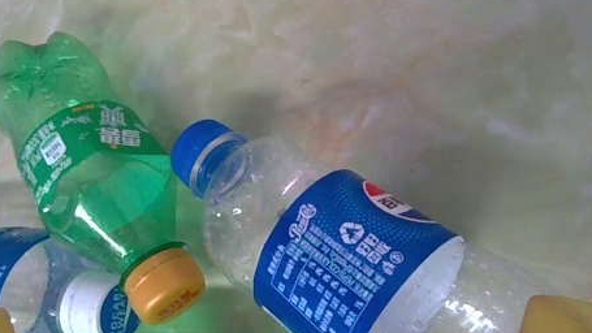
1. After swapping the positions of the green bottle near [91, 169] and the blue-capped bottle near [351, 272] in an editor, which side of the green bottle near [91, 169] is the blue-capped bottle near [351, 272] on, right or left?
left
2. Ranked by vertical place in the image, with rank 1 nearest the top edge, which of the blue-capped bottle near [351, 272] or the green bottle near [91, 169] has the higher-numbered rank?
the blue-capped bottle
3. Sweeping right in the camera image, does the gripper travel away from or toward the green bottle near [91, 169]?
away from
4. Suppose a lens blur is added that grows stronger with distance from the camera. Which of the blue-capped bottle near [351, 272] or the green bottle near [91, 169] would be less blurred?
the blue-capped bottle
5. If the true camera distance of the blue-capped bottle near [351, 272] were mistakenly recorded as the distance of the green bottle near [91, 169], would the recorded value for the green bottle near [91, 169] be too low or too high?
too low
